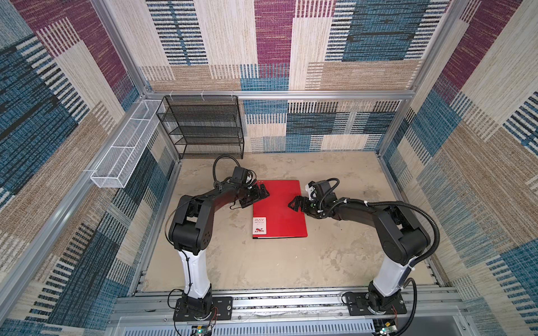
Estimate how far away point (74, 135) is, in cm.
61.9
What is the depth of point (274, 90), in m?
0.965
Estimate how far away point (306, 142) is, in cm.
122.0
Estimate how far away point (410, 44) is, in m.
0.830
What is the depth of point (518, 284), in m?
0.578
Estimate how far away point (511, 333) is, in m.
0.608
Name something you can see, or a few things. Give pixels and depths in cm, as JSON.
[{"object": "black wire shelf rack", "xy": [199, 127], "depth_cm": 112.3}]
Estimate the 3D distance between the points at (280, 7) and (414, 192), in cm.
95.2
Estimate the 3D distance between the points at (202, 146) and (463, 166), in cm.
116.9
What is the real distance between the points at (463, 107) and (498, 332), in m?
0.714
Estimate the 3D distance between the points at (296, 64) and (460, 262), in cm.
96.5
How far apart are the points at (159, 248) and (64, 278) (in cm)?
33.2
